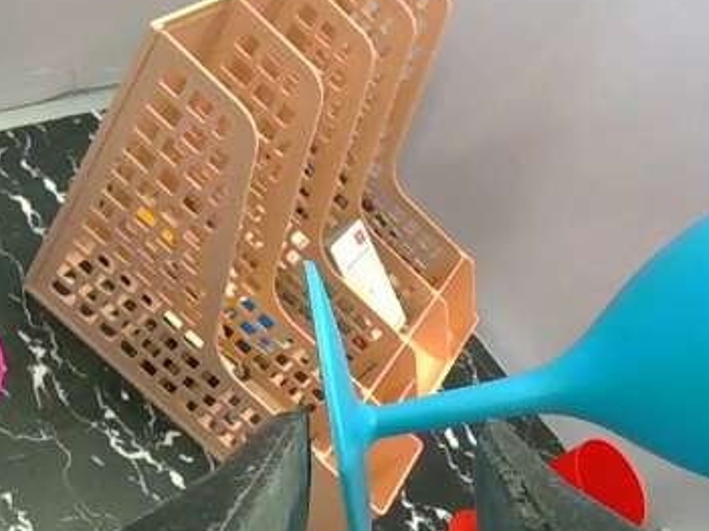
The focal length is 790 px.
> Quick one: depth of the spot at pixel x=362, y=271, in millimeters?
~719 millimeters
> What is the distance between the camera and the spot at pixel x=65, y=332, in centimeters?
~62.6 centimeters
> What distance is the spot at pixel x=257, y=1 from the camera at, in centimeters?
~55.9 centimeters
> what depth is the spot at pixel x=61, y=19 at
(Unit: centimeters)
~69.3 centimeters
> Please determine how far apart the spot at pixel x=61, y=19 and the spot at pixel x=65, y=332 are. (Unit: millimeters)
~267 millimeters
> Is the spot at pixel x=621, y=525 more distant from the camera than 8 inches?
Nope
